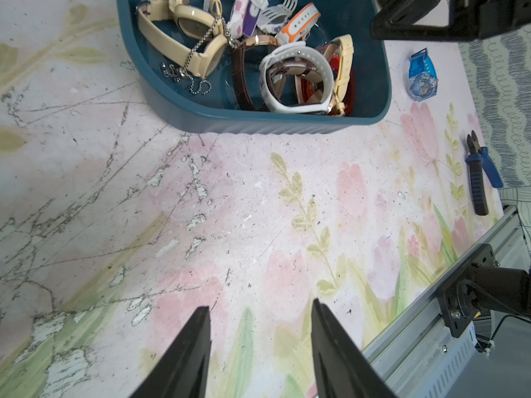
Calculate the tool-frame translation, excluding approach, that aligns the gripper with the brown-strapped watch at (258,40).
0.3 cm left and 10.9 cm up
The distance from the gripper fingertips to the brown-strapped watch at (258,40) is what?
20.7 cm
